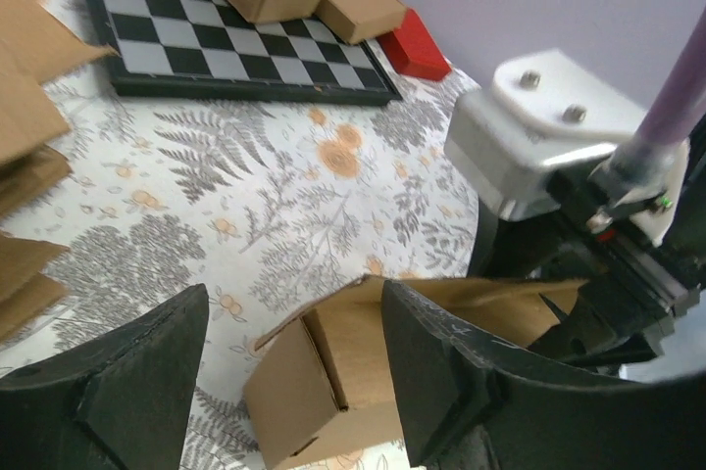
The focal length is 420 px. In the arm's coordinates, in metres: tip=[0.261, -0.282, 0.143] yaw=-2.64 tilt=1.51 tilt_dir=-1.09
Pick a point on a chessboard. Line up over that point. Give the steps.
Chessboard: pixel (195, 54)
Spot straight below the gripper: (202, 391)
Error right in the image ~ -0.053 m
Error up in the image ~ 0.275 m
Image right, in the arm's axes = (cos(yaw), sin(yaw)) = (cos(-2.64), sin(-2.64)) = (-0.877, -0.481)
Image up, in the arm's axes = (-sin(yaw), cos(yaw)) = (0.481, -0.877)
Move = error right * image right + error up * image up = -0.053 * (-0.877, -0.481) + 0.275 * (0.481, -0.877) = (0.179, -0.216) m
Target = tip + move = (0.261, -0.282) + (0.179, -0.216) = (0.440, -0.498) m
Length of the move = sqrt(0.179**2 + (-0.216)**2) = 0.281 m
Lined up before moving (within 0.02 m)? 0.281 >= 0.02, so no
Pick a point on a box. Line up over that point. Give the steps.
Box: pixel (360, 20)
Spot straight below the gripper: (202, 391)
Error right in the image ~ 0.109 m
Error up in the image ~ 0.417 m
Image right, in the arm's axes = (cos(yaw), sin(yaw)) = (cos(-2.64), sin(-2.64)) = (-0.877, -0.481)
Image up, in the arm's axes = (-sin(yaw), cos(yaw)) = (0.481, -0.877)
Move = error right * image right + error up * image up = 0.109 * (-0.877, -0.481) + 0.417 * (0.481, -0.877) = (0.105, -0.418) m
Target = tip + move = (0.261, -0.282) + (0.105, -0.418) = (0.366, -0.700) m
Length of the move = sqrt(0.105**2 + (-0.418)**2) = 0.431 m
Lined up before moving (within 0.02 m)? 0.431 >= 0.02, so no
